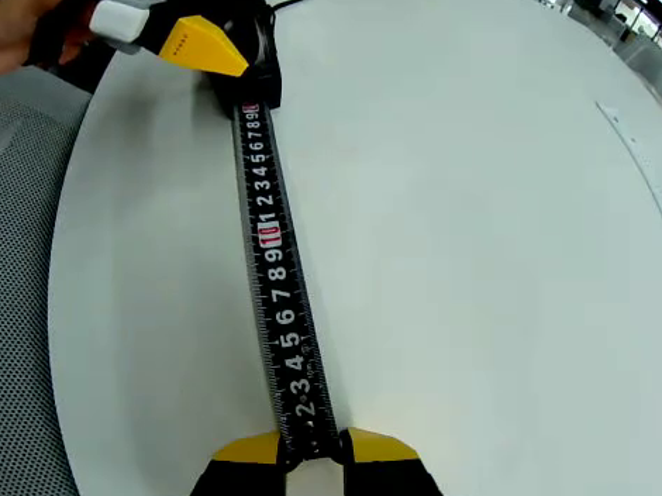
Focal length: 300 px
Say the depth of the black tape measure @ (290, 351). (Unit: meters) ~0.119 m.
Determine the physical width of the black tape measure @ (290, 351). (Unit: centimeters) ~2.3 cm.
